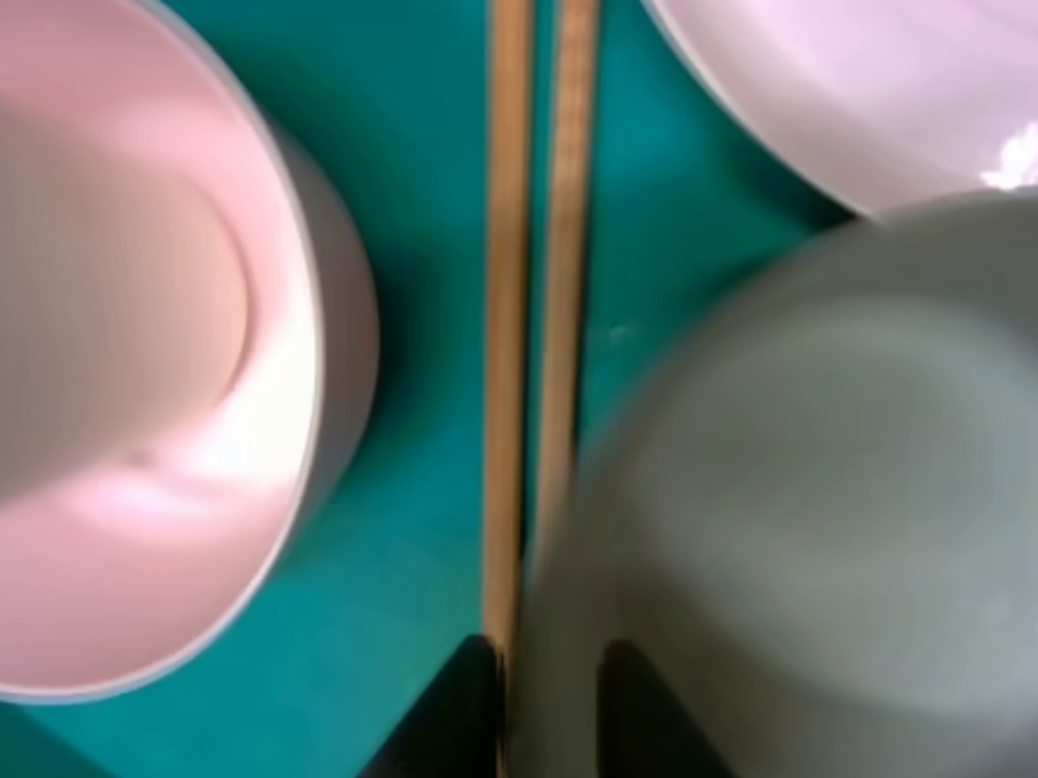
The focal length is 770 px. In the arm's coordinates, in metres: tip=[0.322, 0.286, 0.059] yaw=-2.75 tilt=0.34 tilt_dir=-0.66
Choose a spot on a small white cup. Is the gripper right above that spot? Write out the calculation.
Small white cup: pixel (24, 296)
Going straight down, the gripper lands at: (600, 528)
Gap right in the image ≈ -0.067 m
Gap up in the image ≈ 0.046 m
Image right, in the arm's axes = (cos(yaw), sin(yaw)) = (cos(-2.75), sin(-2.75)) = (-0.924, -0.382)
Image up, in the arm's axes = (-sin(yaw), cos(yaw)) = (0.382, -0.924)
Move = gap right × image right + gap up × image up = -0.067 × (-0.924, -0.382) + 0.046 × (0.382, -0.924) = (0.079, -0.017) m
Goal = tip + move = (0.322, 0.286) + (0.079, -0.017) = (0.401, 0.269) m
Distance to move = √(0.079² + (-0.017)²) = 0.081 m
Lined up (within 0.02 m)? 0.081 ≥ 0.02, so no
